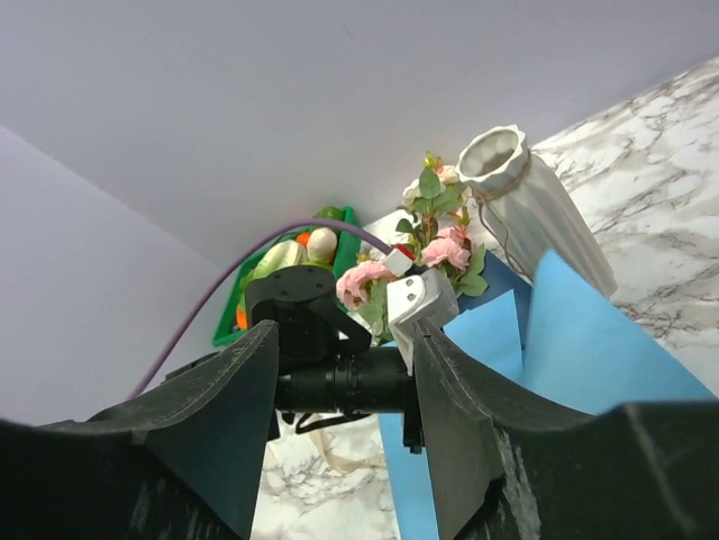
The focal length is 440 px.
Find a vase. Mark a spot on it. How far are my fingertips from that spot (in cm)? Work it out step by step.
Where the fingertips would meet: at (344, 331), depth: about 14.9 cm
Vase: at (528, 210), depth: about 40.9 cm
Ahead = object depth - fingertip depth = 40.9 - 14.9 = 26.0 cm
Right of the fingertips: about 16.0 cm
Down from the fingertips: about -7.7 cm
Total distance = sqrt(ahead^2 + right^2 + down^2) = sqrt(26.0^2 + 16.0^2 + (-7.7)^2) = 31.5 cm
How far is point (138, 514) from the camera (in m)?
0.062
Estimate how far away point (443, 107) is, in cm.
72.5
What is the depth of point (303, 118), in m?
0.775
